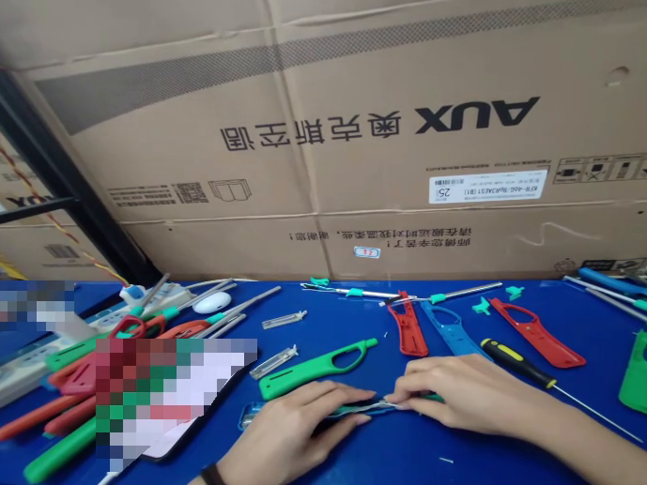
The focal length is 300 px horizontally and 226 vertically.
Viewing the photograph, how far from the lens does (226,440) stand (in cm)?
27.6

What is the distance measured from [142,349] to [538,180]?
60.0 cm

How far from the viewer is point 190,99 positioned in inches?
16.68

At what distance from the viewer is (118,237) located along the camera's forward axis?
584 mm

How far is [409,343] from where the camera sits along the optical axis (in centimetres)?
34.9

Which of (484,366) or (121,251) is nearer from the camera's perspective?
(484,366)

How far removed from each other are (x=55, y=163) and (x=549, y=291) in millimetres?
790

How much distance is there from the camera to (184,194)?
51.1cm

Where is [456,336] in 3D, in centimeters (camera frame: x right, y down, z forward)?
(17.4, 16.1, 35.6)

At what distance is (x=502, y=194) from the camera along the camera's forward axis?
388 millimetres

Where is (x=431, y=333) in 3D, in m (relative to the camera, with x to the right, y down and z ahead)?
(0.144, 0.159, 0.368)

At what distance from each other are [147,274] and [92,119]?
34.5 centimetres

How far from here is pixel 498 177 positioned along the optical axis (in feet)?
1.23

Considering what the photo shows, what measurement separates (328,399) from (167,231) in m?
0.47

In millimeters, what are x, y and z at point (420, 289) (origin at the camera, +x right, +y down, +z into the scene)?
(289, 185, 837)

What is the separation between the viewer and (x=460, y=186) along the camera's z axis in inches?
15.52

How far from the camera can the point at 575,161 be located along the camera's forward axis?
347 mm

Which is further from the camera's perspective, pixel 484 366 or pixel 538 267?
pixel 538 267

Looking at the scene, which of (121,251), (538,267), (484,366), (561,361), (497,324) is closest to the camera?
(484,366)

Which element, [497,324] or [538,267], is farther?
[538,267]

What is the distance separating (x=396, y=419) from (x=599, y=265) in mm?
447

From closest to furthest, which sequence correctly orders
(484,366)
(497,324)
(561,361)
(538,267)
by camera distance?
(484,366)
(561,361)
(497,324)
(538,267)

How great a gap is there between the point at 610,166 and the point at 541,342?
297mm
